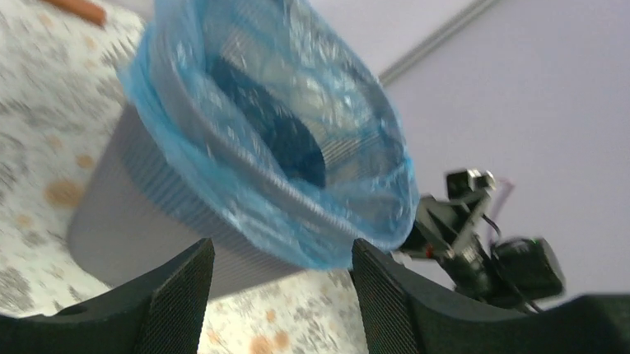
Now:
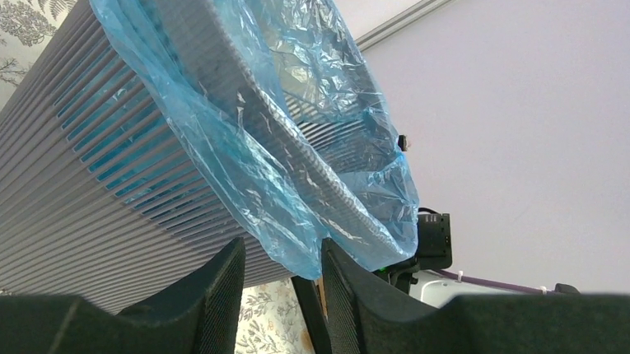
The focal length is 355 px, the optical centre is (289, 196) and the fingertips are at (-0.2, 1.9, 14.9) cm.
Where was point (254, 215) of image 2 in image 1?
[234, 214]
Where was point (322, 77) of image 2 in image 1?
[336, 102]
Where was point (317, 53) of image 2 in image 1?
[329, 82]
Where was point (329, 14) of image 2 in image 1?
[332, 48]
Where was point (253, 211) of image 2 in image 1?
[232, 212]
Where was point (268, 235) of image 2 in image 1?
[251, 231]
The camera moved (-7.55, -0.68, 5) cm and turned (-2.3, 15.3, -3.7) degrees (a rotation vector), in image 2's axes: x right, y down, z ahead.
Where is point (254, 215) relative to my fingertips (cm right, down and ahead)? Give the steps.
Match in image 1: (234, 214)
Lens distortion: small
With the camera's turn undone = (234, 214) rotated by (2.3, -15.3, 3.7) degrees = (130, 193)
Disparity in x = 130 - 254 = -124 px
Pixels from centre = 130 - 289 = -159 px
Depth = (focal length * move right - pixels from centre * move ahead) / disparity = (355 * (-7.55) - (-159) * 5) / (-124) = (-2680.25 - (-795)) / (-124) = -1885.25 / (-124) = 15.2 cm
Right of the camera = (x - centre x) * depth / focal length = (254 - 289) * 15.2 / 355 = -1.5 cm
Down from the camera = (y - centre y) * depth / focal length = (215 - 196) * 15.2 / 355 = 0.8 cm
Offset = (right, down, depth) - fingertips = (-1.5, 0.8, 15.2) - (-0.2, 1.9, 14.9) = (-1.3, -1.1, 0.3) cm
Between the fingers? maybe
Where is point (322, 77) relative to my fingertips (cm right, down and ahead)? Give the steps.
Match in image 1: (336, 102)
Lens distortion: small
With the camera's turn undone = (336, 102) rotated by (2.3, -15.3, 3.7) degrees = (247, 87)
Disparity in x = 247 - 322 = -75 px
Pixels from centre = 247 - 289 = -42 px
Depth = (focal length * move right - pixels from centre * move ahead) / disparity = (355 * (-7.55) - (-42) * 5) / (-75) = (-2680.25 - (-210)) / (-75) = -2470.25 / (-75) = 32.9 cm
Right of the camera = (x - centre x) * depth / focal length = (322 - 289) * 32.9 / 355 = 3.1 cm
Down from the camera = (y - centre y) * depth / focal length = (77 - 196) * 32.9 / 355 = -11.0 cm
Offset = (right, down, depth) - fingertips = (3.1, -11.0, 32.9) - (-0.2, 1.9, 14.9) = (3.3, -12.9, 18.0) cm
Between the fingers? no
